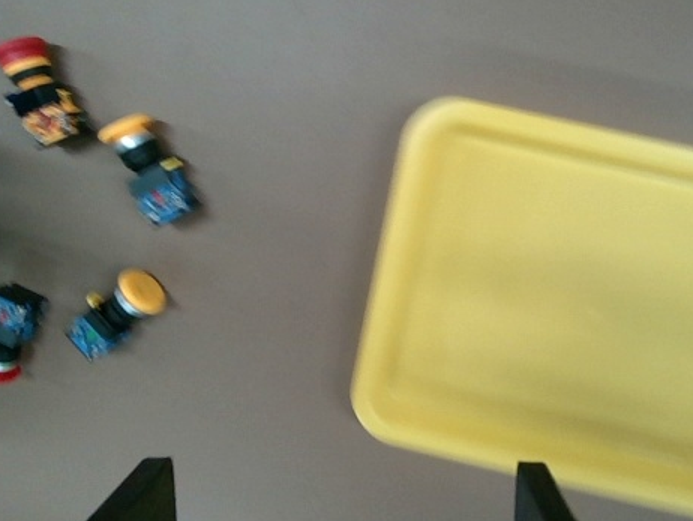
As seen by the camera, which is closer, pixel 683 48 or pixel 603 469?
pixel 683 48

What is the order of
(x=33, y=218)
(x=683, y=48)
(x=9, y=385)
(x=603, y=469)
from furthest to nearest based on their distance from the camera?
(x=9, y=385) > (x=33, y=218) > (x=603, y=469) > (x=683, y=48)

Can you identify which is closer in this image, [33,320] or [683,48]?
[683,48]

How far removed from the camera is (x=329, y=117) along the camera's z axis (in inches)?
17.00

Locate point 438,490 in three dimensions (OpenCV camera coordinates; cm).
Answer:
(7.9, 19.7, 49.1)

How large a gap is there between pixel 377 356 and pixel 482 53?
0.764 feet

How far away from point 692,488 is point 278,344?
1.143 feet

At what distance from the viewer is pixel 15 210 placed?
1.634 feet

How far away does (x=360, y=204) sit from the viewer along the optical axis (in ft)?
1.454

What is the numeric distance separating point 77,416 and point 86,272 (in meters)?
0.138

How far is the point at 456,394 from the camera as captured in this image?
0.465 meters

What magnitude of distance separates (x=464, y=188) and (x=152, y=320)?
28.1cm

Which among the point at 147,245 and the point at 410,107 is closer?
the point at 410,107

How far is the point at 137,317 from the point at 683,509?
466 mm

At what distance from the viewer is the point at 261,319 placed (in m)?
0.482

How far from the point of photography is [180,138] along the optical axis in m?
0.457

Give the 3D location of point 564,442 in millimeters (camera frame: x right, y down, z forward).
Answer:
(177, 147, 457)

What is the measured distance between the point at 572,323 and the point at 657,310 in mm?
64

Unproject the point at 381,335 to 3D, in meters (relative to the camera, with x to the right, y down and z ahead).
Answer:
(0.027, 0.056, 0.435)

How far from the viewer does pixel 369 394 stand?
44.9 cm

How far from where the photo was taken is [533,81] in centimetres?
39.9

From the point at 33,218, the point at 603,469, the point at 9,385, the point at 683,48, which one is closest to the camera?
the point at 683,48

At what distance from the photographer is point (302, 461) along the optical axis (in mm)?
508
